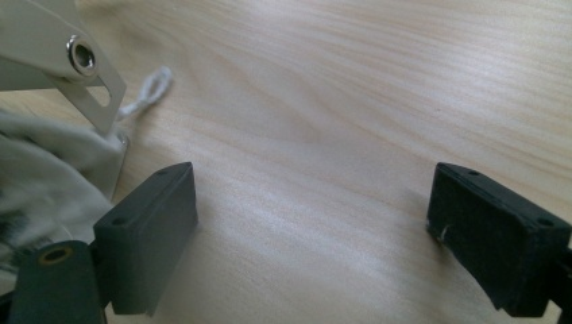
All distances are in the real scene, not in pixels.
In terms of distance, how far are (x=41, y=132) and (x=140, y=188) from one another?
2.8 cm

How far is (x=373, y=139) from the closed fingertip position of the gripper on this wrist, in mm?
30

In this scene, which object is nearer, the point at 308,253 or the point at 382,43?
the point at 308,253

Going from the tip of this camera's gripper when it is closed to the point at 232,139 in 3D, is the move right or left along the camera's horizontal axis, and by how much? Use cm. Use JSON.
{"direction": "left", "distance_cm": 3.0}

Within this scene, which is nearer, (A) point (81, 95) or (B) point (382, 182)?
(A) point (81, 95)

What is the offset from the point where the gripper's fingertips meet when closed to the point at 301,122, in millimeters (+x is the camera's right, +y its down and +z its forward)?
(-2, -23, 9)

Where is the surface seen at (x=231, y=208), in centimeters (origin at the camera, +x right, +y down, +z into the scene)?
(-1.9, 1.7, 10.4)

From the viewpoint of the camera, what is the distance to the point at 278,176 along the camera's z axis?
109 millimetres

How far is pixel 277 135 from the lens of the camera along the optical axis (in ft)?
0.387

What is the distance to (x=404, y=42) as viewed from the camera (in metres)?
0.143

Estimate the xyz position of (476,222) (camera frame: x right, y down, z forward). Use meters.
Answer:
(0.047, 0.015, 0.072)

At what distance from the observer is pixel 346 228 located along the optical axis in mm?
100

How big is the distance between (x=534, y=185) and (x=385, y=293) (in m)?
0.071

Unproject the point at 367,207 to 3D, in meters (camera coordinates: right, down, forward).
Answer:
(0.029, 0.016, 0.103)

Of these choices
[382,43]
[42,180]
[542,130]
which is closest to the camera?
[42,180]

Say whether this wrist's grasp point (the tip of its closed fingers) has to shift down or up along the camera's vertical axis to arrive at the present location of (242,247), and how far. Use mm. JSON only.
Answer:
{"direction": "down", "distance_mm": 22}

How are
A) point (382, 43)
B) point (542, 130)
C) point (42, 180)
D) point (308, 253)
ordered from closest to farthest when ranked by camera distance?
point (42, 180) → point (308, 253) → point (542, 130) → point (382, 43)

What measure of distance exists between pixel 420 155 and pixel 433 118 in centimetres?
2.0

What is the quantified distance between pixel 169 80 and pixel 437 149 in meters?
0.118

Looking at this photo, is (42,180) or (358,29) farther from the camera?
(358,29)

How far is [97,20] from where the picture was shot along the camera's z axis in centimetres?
15.3

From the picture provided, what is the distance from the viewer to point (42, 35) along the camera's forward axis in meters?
0.065

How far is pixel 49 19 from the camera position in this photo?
0.210 ft

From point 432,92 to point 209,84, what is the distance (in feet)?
0.323

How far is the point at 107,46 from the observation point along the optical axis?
14.3cm

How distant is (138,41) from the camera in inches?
5.72

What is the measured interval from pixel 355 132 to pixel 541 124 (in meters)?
0.077
